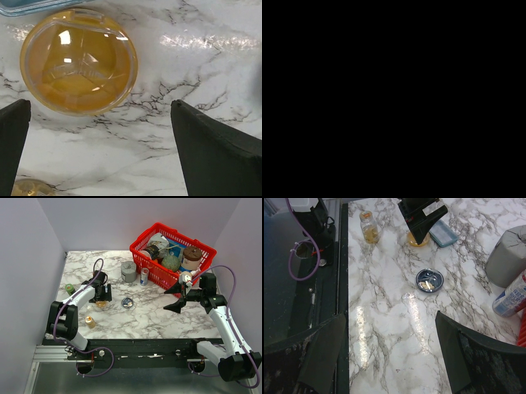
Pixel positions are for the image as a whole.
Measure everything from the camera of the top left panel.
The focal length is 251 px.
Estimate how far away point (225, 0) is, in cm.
16.0
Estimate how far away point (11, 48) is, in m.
0.172
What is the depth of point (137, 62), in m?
0.159
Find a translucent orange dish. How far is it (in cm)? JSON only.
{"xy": [76, 61], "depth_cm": 16.6}
